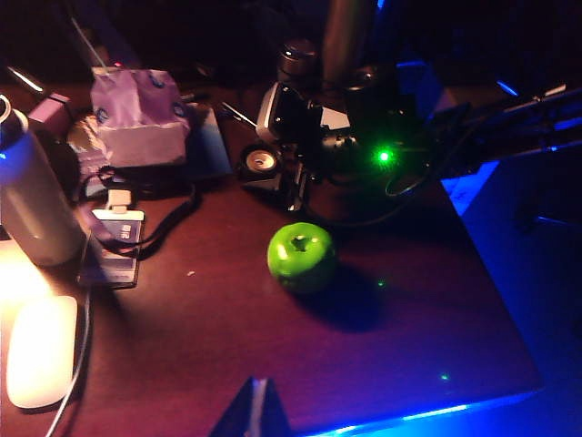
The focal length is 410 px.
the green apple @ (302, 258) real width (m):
0.076
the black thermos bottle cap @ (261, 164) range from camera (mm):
556
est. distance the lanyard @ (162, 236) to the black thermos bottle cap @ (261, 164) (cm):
15.9
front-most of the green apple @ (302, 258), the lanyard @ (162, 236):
green apple
